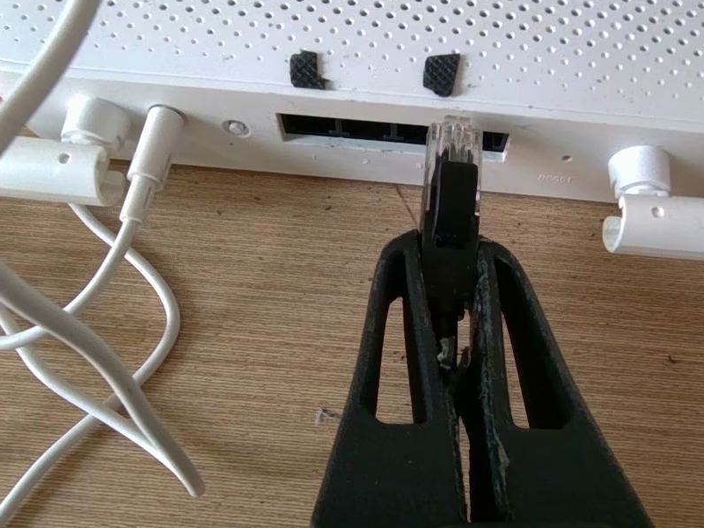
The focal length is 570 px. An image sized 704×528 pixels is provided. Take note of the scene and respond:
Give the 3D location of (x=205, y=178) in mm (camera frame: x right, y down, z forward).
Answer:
(-44, -26, 173)

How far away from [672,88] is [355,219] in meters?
0.09

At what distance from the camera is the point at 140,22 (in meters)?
0.15

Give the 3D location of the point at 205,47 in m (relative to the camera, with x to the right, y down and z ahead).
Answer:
(-0.037, -0.055, 0.146)

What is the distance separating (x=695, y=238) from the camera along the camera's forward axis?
127 millimetres

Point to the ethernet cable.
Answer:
(451,201)

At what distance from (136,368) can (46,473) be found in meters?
0.03

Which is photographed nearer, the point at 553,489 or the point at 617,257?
the point at 553,489

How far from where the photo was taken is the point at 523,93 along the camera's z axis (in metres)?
0.14

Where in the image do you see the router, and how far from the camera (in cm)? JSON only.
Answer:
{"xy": [379, 15], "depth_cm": 14.6}

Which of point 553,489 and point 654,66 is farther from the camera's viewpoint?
point 654,66

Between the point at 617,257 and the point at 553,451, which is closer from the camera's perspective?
the point at 553,451

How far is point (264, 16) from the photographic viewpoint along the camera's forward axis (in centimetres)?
14.8

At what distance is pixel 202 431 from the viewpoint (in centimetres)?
14.2

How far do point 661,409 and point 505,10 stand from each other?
111 mm

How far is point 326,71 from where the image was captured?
0.465ft

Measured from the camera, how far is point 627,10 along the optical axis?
142mm

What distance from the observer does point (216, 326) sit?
0.503ft

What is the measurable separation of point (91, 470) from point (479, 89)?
133 mm
